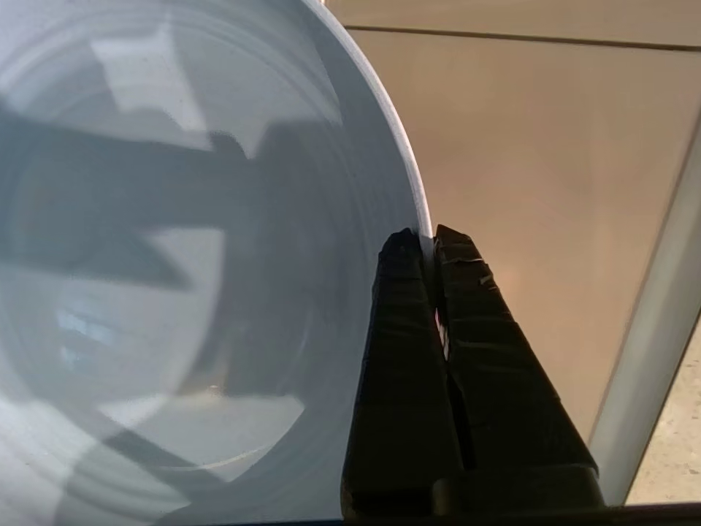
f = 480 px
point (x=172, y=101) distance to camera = 20 centimeters
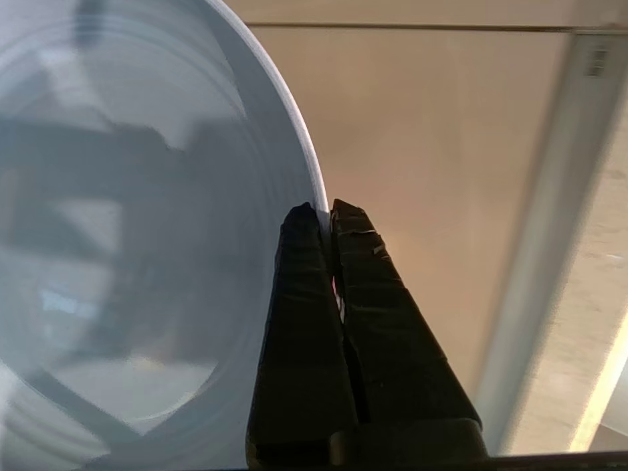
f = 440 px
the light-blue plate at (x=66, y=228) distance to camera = 17 centimeters
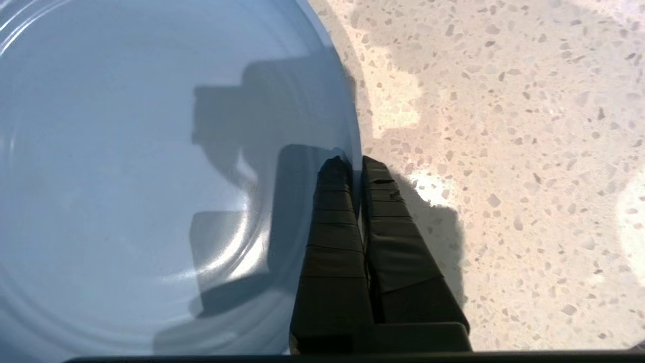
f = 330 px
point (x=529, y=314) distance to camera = 15 centimeters
